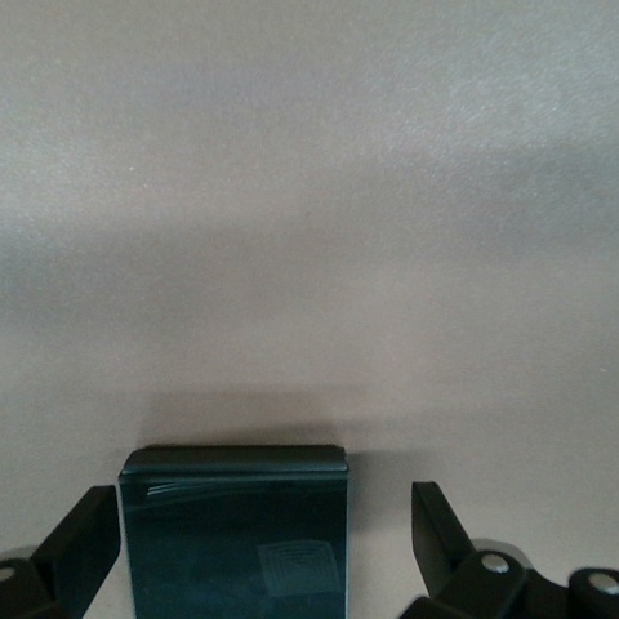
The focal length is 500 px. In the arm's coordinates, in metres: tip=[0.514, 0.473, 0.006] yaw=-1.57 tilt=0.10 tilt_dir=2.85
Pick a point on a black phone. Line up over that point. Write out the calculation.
Black phone: at (234, 534)
Where the gripper would land: (265, 493)
Gap right in the image ≈ -0.009 m
Gap up in the image ≈ -0.006 m
Image right, in the arm's axes = (cos(yaw), sin(yaw)) = (cos(-1.57), sin(-1.57)) = (0.001, -1.000)
Image up, in the arm's axes = (-sin(yaw), cos(yaw)) = (1.000, 0.001)
Move = gap right × image right + gap up × image up = -0.009 × (0.001, -1.000) + (-0.006) × (1.000, 0.001) = (-0.006, 0.009) m
Goal = tip + move = (0.514, 0.473) + (-0.006, 0.009) = (0.508, 0.482) m
Length of the move = √((-0.006)² + 0.009²) = 0.011 m
Lined up to begin with (within 0.02 m)? 0.011 < 0.02, so yes
